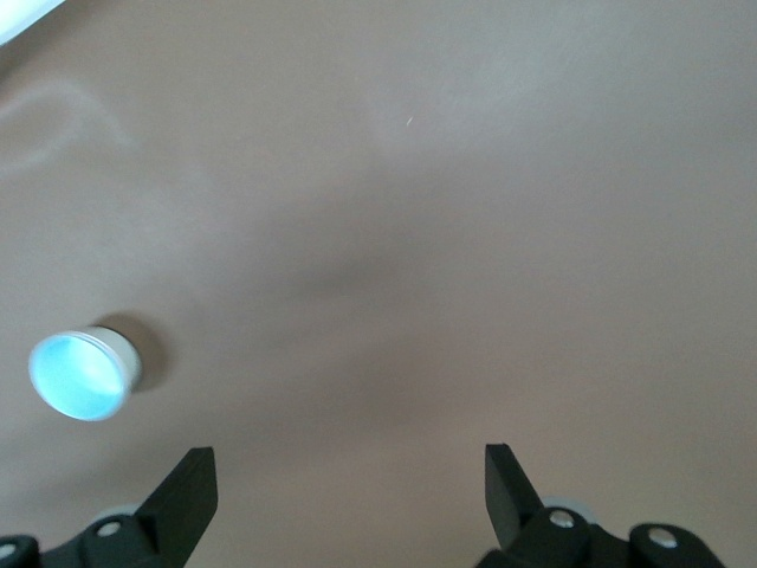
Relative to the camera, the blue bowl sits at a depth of 61.8cm.
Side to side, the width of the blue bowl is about 12.5cm.
